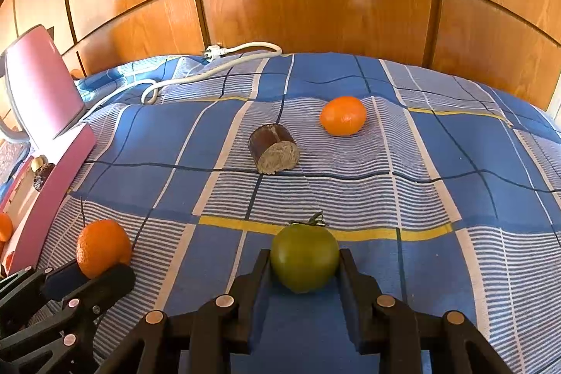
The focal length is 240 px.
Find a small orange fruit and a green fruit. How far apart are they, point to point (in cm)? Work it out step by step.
Small orange fruit: at (342, 117), depth ≈ 18.4 cm
Green fruit: at (304, 251), depth ≈ 10.2 cm
Offset across the image ≈ 9.2 cm
Depth offset = 18.4 - 10.2 = 8.2 cm
Distance = √(offset across the image² + depth offset²) = √(9.2² + 8.2²) = 12.3 cm
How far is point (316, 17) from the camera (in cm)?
30.2
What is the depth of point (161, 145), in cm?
19.7
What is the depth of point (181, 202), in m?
0.155
